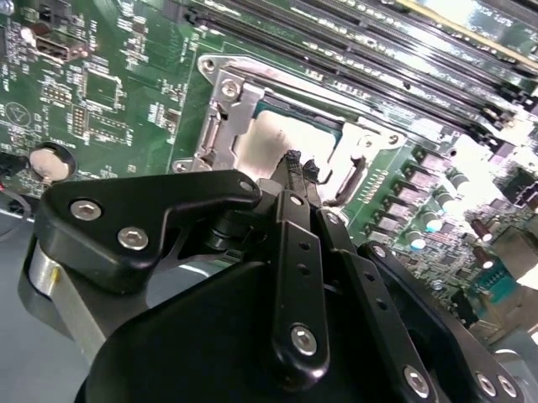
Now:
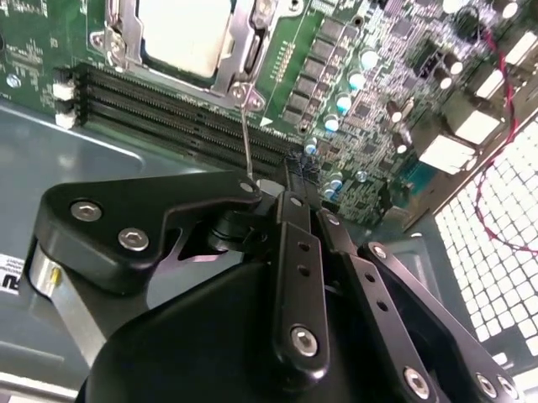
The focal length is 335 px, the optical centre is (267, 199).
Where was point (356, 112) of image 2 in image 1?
[440, 229]
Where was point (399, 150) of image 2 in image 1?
[485, 265]
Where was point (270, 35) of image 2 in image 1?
[368, 165]
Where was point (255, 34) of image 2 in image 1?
[353, 165]
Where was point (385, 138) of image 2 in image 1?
[465, 251]
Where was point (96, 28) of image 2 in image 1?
[181, 156]
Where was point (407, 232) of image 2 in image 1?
[493, 346]
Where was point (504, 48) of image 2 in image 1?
out of view
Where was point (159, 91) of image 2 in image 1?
hidden
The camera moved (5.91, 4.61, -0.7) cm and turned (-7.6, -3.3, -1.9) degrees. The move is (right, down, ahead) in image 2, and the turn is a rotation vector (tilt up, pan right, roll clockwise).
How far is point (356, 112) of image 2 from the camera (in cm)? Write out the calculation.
In image 1: (440, 229)
Lens distortion: small
With the camera's turn undone = (440, 229) rotated by (7.6, 3.3, 1.9) degrees = (464, 191)
Parallax in x = 464 - 356 = 108 px
Pixels from centre = 464 - 267 = 197 px
Depth = (focal length * move right - pixels from centre * move ahead) / parallax = (335 * 5.91 - 197 * (-0.7)) / 108 = (1979.85 - (-137.9)) / 108 = 2117.75 / 108 = 19.6 cm
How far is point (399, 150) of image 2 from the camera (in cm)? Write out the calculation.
In image 1: (485, 265)
Lens distortion: small
With the camera's turn undone = (485, 265) rotated by (7.6, 3.3, 1.9) degrees = (507, 229)
Parallax in x = 507 - 399 = 108 px
Pixels from centre = 507 - 267 = 240 px
Depth = (focal length * move right - pixels from centre * move ahead) / parallax = (335 * 5.91 - 240 * (-0.7)) / 108 = (1979.85 - (-168)) / 108 = 2147.85 / 108 = 19.9 cm
